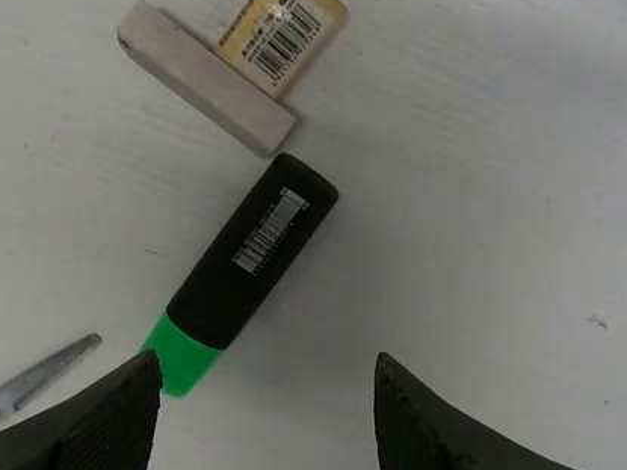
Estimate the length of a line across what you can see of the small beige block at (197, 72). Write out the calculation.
True size ≈ 5.5 cm
Edges: (124, 16), (282, 139)
Size in pixels = √((282 - 124)² + (139 - 16)²) = 200 px
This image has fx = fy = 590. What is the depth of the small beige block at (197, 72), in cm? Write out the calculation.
Distance = focal length · true size / size in pixels = 590 · 5.5 / 200 = 16.2 cm
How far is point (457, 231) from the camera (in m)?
0.199
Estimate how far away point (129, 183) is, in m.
0.208
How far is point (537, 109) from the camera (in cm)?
17.5
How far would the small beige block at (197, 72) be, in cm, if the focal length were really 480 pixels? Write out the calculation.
Distance = focal length · true size / size in pixels = 480 · 5.5 / 200 = 13.2 cm
